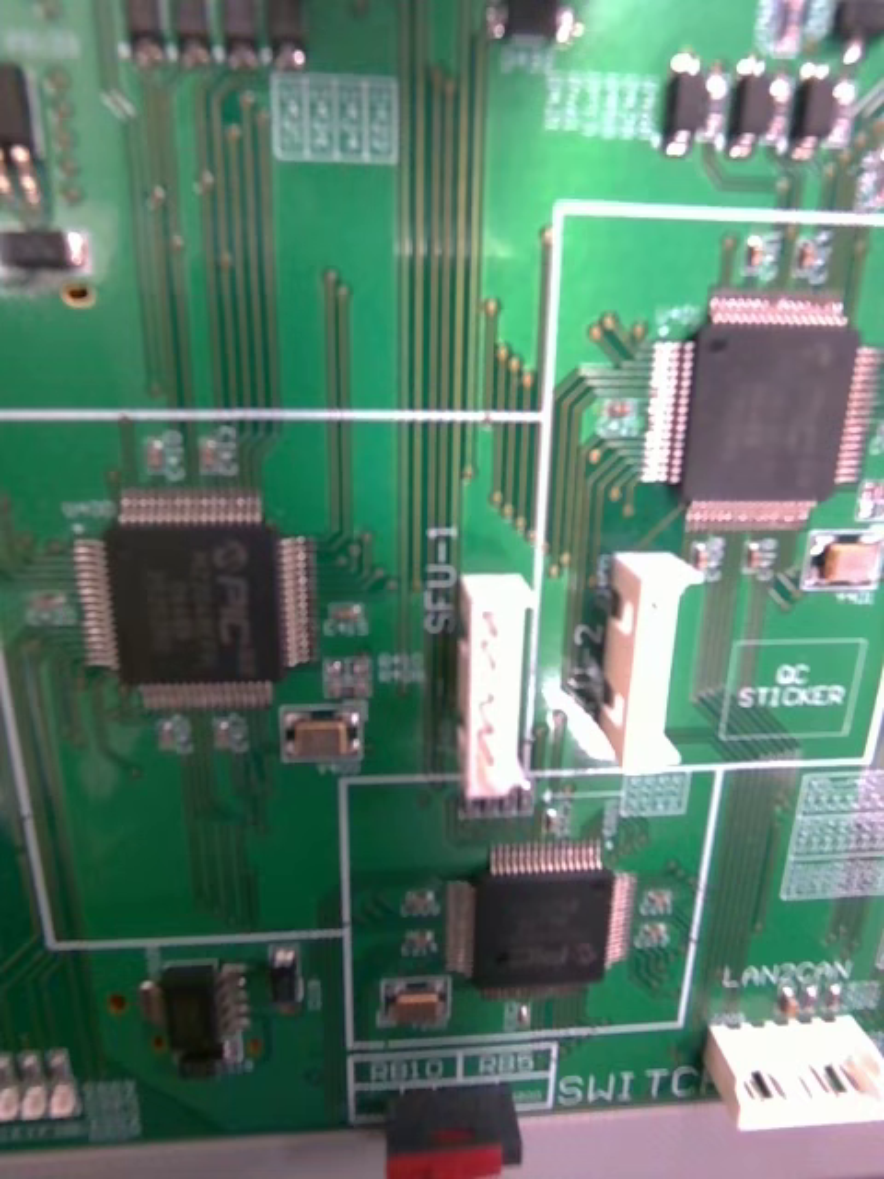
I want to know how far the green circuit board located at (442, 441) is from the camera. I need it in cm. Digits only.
4.1

